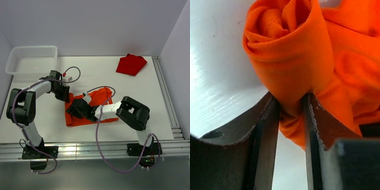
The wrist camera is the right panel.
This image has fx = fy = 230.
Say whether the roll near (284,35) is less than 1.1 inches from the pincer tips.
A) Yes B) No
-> B)
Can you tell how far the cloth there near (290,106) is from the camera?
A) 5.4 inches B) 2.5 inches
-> A)
